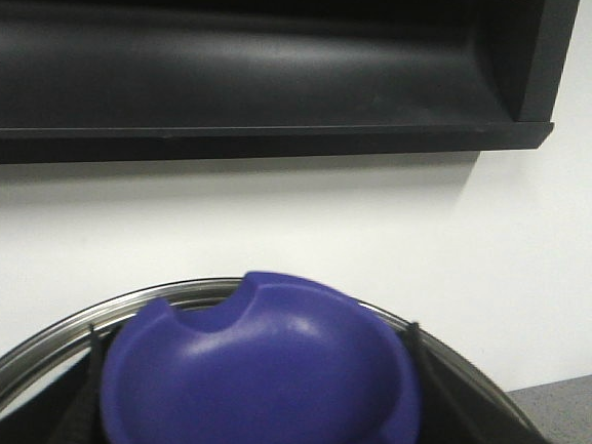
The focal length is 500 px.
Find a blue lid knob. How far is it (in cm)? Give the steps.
Pixel: (280, 385)
Edges: (103, 379), (417, 379)
Apparent size = 417 − 103 = 314 px
Real size ≈ 5.6 cm
Distance from the camera = focal length × real size / apparent size = 500 × 5.6 / 314 = 8.9 cm
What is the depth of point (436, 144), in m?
0.390
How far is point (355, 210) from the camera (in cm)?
45.9
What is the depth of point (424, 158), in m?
0.464
